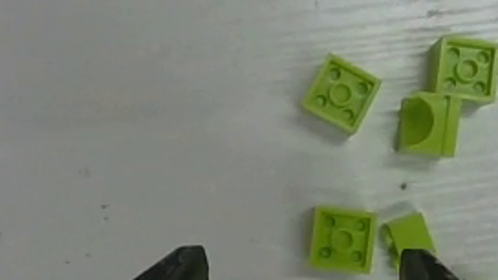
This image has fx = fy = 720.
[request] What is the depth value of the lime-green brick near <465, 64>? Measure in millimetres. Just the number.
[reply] 189
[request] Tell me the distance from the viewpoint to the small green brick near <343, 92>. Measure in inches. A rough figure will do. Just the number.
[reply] 7
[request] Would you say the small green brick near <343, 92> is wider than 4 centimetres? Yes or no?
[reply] no
